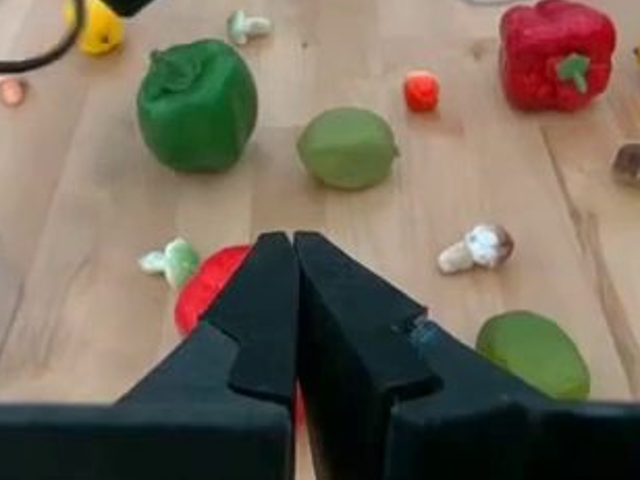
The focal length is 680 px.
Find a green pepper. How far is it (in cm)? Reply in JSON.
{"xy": [198, 88], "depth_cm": 41.6}
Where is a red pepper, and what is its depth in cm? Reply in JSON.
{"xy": [560, 36], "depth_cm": 41.5}
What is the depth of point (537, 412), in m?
0.035
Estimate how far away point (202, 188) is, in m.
0.458
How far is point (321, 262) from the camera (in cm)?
9.3
